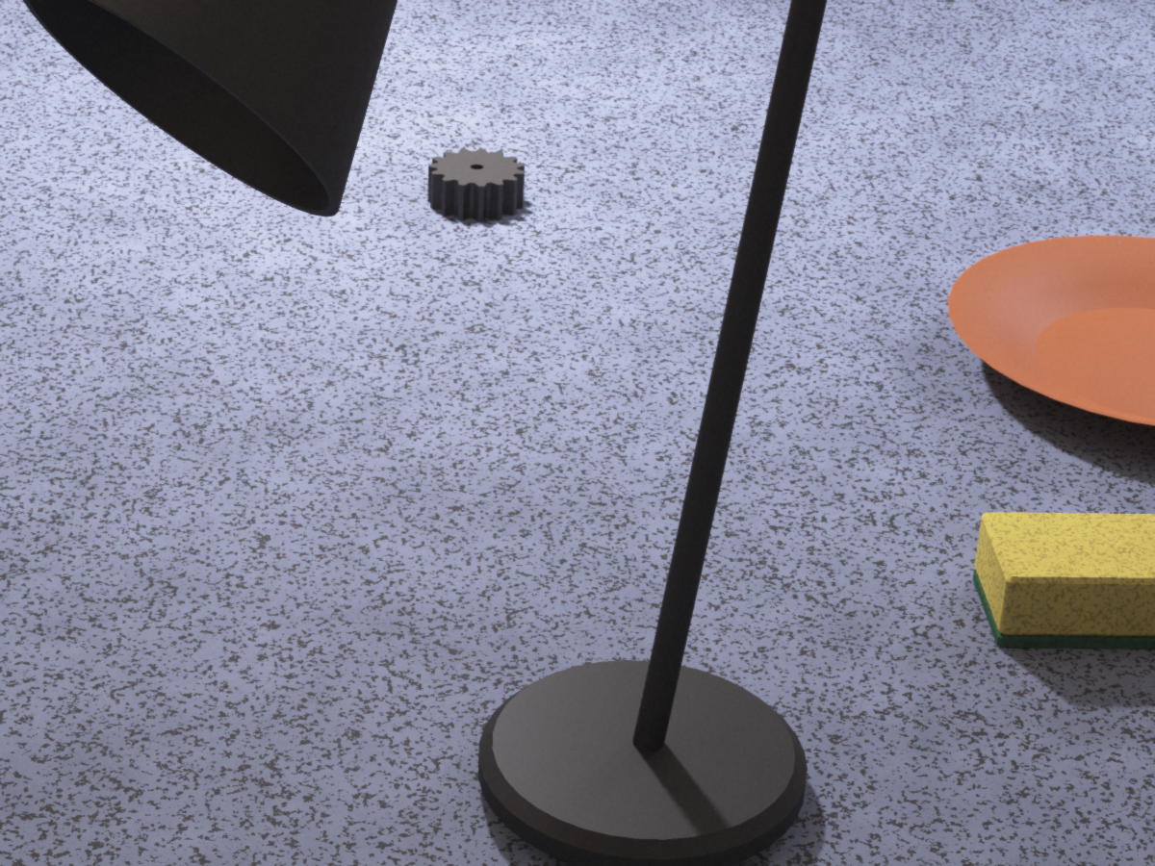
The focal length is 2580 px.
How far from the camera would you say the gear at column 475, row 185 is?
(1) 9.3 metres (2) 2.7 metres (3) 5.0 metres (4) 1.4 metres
(4)

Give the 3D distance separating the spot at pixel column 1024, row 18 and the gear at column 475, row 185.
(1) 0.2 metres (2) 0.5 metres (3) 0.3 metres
(2)

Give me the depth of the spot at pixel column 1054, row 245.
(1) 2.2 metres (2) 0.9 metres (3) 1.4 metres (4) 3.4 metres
(3)

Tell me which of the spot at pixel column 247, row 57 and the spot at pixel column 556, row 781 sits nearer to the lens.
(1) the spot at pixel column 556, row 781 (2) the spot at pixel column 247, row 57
(2)

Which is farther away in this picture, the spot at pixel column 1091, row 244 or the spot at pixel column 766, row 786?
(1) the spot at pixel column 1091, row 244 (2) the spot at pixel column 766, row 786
(1)

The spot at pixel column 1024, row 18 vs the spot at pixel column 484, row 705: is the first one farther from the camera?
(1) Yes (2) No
(1)

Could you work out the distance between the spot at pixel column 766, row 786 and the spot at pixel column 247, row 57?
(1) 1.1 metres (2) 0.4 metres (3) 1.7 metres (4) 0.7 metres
(2)

